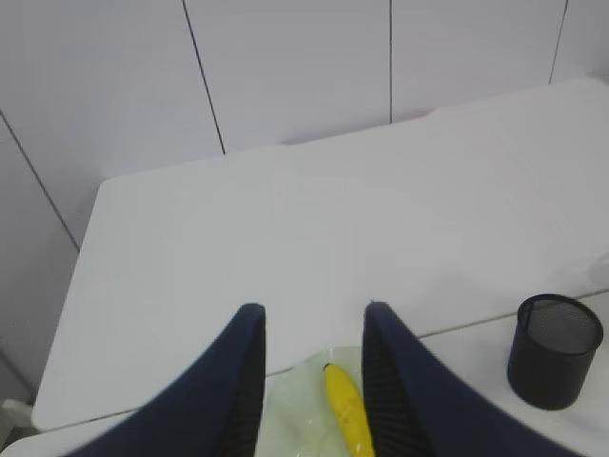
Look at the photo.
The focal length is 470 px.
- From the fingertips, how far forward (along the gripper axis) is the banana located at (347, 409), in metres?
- 0.303 metres.
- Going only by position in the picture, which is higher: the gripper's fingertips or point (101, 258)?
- Point (101, 258).
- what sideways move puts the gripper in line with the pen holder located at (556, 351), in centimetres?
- Right by 24.6 centimetres.
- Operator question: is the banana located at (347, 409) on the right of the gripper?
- Yes.
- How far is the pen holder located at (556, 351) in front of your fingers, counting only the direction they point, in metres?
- 0.292 metres.
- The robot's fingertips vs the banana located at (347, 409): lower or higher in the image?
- Higher.
